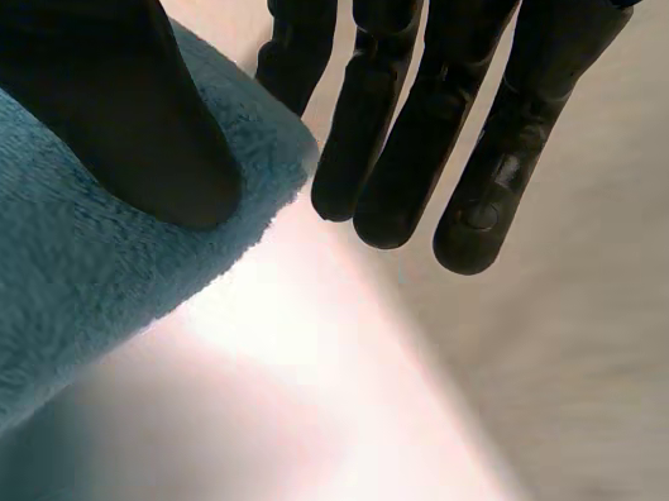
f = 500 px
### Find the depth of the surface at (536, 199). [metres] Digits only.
0.561

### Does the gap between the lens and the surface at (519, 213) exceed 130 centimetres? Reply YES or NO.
NO

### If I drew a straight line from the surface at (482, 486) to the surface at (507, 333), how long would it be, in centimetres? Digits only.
16.7

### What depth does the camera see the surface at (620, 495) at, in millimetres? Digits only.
471

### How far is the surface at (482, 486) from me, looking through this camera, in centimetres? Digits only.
46.3

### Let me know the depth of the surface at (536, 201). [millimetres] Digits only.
561

